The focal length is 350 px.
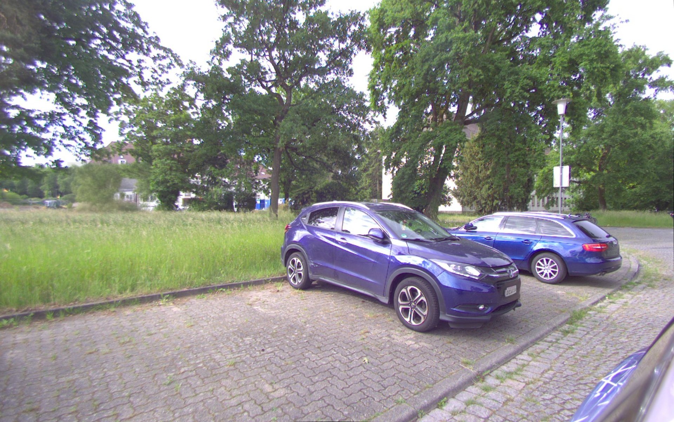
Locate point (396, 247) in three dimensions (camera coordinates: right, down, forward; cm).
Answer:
(87, 53, 477)

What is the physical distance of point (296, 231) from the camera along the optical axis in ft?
21.2

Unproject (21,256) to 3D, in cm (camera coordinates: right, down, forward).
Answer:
(-492, 75, 551)

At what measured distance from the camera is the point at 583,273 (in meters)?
7.04

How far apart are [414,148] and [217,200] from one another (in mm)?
29250

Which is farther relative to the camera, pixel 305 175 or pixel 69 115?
pixel 305 175

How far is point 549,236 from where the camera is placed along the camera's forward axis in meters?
7.48

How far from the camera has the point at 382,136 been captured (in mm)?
32937

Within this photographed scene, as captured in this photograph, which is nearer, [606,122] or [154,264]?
[154,264]

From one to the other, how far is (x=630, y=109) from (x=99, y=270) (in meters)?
59.1

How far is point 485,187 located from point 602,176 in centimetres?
1844

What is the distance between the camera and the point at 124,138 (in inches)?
1714

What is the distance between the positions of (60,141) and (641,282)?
99.3ft

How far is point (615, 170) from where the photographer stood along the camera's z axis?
4973cm

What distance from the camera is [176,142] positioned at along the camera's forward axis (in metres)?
44.6

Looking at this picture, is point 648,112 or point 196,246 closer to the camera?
point 196,246

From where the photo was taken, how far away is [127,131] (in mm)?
46153

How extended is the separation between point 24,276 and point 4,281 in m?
0.22

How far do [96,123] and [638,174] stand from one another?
191 ft

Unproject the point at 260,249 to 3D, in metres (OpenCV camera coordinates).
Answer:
(-1.61, 0.91, 7.77)

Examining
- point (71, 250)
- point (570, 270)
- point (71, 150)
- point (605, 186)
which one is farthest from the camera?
point (605, 186)

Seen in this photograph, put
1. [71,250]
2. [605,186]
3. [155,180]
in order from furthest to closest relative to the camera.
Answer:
1. [605,186]
2. [155,180]
3. [71,250]

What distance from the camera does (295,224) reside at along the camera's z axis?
260 inches
